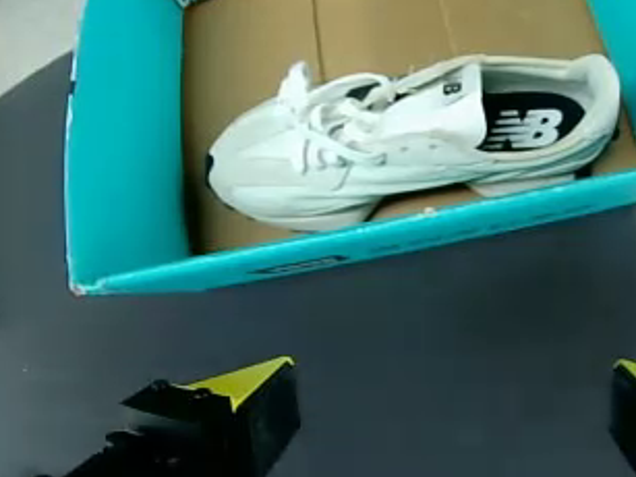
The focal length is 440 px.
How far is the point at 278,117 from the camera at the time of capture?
11.42 inches

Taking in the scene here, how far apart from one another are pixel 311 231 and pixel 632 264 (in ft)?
0.854

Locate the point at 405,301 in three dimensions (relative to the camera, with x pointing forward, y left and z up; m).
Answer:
(0.333, -0.066, -0.049)

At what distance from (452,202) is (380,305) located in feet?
0.322

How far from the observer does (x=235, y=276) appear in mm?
290

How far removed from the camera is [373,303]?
1.111ft

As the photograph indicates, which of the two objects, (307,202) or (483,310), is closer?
(307,202)

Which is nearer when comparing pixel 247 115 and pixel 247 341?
pixel 247 115

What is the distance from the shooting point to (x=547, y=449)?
0.964ft

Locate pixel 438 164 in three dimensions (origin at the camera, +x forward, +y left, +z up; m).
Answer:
(0.230, -0.065, 0.040)

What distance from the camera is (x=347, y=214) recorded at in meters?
0.306

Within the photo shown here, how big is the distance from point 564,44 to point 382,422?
357 mm

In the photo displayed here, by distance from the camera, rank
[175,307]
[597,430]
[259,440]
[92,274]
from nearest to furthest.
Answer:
[259,440], [92,274], [597,430], [175,307]

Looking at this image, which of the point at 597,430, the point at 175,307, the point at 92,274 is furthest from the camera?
the point at 175,307

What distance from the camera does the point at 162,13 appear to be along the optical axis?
0.358m

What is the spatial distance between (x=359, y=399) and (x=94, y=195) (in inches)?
9.63

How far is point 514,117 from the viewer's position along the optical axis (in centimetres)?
27.6

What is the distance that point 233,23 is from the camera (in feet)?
1.268

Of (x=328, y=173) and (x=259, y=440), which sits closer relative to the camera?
(x=259, y=440)

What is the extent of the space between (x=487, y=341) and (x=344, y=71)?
0.252 m

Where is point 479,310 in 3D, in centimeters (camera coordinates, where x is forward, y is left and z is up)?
(31.7, -12.2, -5.6)

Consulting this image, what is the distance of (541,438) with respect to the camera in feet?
0.972

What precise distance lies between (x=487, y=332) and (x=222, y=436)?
27.8 centimetres
